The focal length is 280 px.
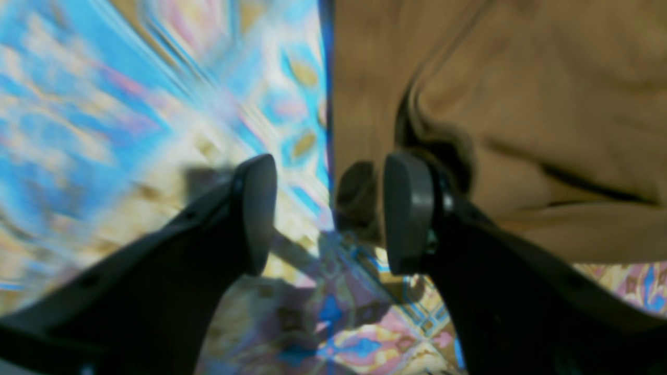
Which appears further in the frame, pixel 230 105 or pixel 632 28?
pixel 632 28

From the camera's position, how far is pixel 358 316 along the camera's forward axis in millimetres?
162

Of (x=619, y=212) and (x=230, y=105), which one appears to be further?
(x=619, y=212)

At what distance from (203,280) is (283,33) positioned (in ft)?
0.359

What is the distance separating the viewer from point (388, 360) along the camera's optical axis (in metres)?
0.170

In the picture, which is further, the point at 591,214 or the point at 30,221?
the point at 591,214

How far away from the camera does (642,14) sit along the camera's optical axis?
15.4 cm

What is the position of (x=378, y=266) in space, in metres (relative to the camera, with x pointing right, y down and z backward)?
(0.026, 0.045, -0.160)

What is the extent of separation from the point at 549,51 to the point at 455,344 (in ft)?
0.593

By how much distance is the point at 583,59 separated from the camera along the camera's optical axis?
154mm

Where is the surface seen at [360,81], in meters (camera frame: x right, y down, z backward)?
(0.013, -0.052, -0.138)

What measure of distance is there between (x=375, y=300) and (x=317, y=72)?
0.127 metres

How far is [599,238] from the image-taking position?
6.22 inches

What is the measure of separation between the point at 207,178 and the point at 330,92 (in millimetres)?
71

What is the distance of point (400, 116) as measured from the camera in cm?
14.5

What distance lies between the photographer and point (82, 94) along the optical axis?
121 mm

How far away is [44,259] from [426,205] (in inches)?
6.67

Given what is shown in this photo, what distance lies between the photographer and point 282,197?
0.468 ft

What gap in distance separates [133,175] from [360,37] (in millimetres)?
122

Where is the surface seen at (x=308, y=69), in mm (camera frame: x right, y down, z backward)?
(-12, -55, -134)

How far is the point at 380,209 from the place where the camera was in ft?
0.499
